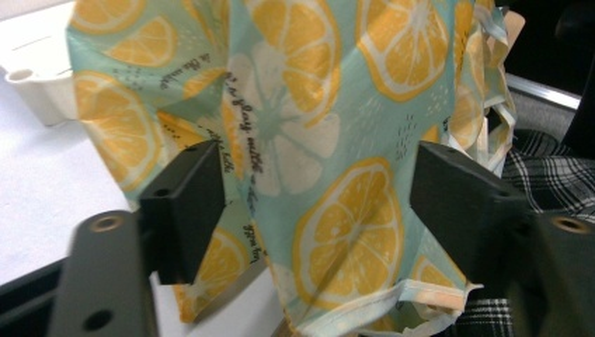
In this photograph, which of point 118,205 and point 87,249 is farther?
point 118,205

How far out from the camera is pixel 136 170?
12.6cm

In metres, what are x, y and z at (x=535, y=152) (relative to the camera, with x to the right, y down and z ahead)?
(0.266, -0.018, 0.338)

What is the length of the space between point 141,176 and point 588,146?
1.626 feet

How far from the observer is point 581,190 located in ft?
0.940

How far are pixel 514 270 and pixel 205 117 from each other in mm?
126

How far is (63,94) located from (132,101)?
111 mm

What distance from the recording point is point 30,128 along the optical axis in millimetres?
212

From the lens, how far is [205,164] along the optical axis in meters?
0.093

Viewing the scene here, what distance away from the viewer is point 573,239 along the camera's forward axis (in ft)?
0.198

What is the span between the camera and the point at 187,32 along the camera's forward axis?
0.133m

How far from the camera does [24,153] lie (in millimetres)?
198

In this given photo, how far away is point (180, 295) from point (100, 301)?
91 mm

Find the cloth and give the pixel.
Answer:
(309,141)

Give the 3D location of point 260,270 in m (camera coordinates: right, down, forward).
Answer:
(-0.019, 0.052, 0.156)

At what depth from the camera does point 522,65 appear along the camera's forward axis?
1.255 metres

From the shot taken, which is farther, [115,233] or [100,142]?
[100,142]

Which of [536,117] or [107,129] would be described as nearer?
[107,129]
